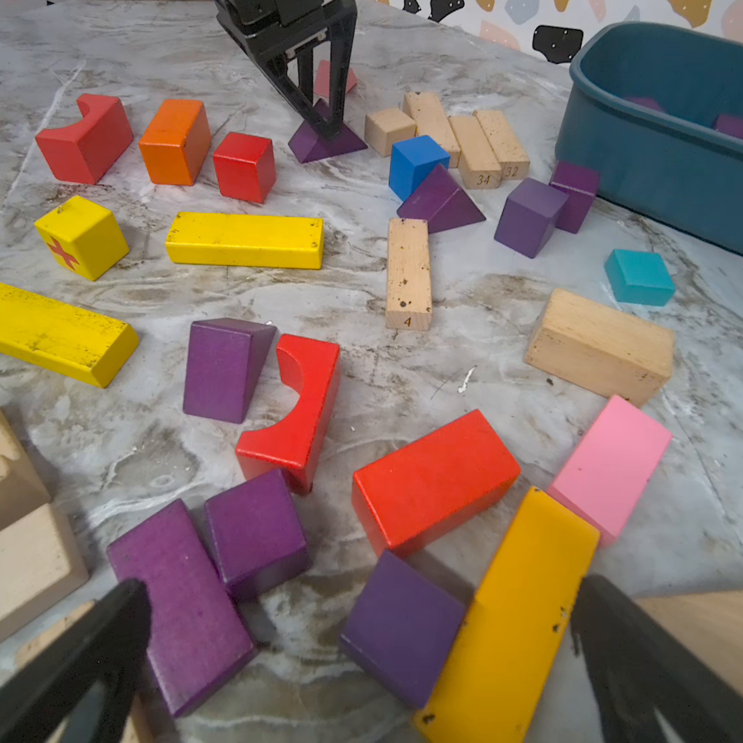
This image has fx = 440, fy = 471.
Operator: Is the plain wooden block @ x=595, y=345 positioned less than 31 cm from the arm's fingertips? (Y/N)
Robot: Y
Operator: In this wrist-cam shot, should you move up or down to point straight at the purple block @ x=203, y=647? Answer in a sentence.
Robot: That's a move down.
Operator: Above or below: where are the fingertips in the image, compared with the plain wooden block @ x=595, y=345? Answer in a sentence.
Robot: In the image, the fingertips are below the plain wooden block @ x=595, y=345.
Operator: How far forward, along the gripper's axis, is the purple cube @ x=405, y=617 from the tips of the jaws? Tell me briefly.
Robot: About 2 cm along the axis.
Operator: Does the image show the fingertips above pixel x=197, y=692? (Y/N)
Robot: Y.
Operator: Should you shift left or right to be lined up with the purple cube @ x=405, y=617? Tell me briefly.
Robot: Right, that's it.
